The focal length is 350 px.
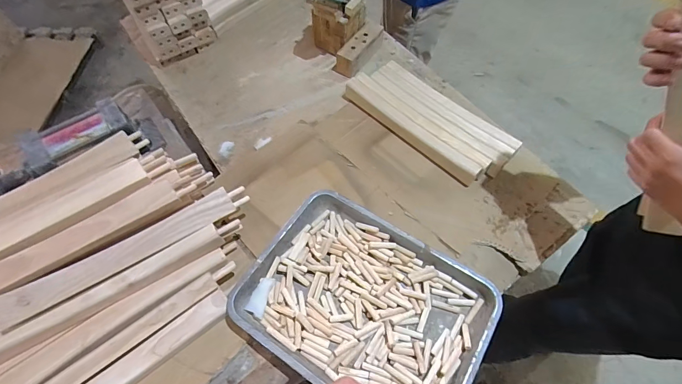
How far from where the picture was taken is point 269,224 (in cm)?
68.9

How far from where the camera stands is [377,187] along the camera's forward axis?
0.74 meters

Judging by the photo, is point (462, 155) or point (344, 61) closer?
point (462, 155)

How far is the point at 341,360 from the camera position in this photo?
0.56 m

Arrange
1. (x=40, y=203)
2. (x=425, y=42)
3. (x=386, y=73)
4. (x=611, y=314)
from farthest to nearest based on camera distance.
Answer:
(x=425, y=42)
(x=386, y=73)
(x=611, y=314)
(x=40, y=203)

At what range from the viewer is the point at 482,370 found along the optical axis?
1.22 metres

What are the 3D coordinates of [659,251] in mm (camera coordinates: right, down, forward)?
(554, 103, 602)

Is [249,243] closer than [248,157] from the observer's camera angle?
Yes

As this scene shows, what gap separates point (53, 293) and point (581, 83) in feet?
7.49

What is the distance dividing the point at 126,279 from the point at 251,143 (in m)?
0.37

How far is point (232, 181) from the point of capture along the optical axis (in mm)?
728

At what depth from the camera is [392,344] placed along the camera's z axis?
0.56 metres

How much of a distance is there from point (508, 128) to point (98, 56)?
228.2 centimetres

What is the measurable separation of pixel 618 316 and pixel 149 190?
87.3 cm

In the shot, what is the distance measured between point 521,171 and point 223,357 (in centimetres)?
69.2

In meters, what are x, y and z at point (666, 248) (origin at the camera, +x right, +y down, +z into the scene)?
(0.557, 0.096, 0.592)

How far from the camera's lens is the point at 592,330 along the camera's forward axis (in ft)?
2.22

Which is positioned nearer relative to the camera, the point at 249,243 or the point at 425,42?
the point at 249,243

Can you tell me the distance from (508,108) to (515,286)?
0.86 metres

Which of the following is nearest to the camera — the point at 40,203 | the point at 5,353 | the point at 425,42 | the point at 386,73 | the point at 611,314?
the point at 5,353

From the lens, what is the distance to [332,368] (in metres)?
0.56

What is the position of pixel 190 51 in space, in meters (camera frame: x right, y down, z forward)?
(-0.395, -0.369, 0.910)

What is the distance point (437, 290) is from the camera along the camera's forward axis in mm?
621
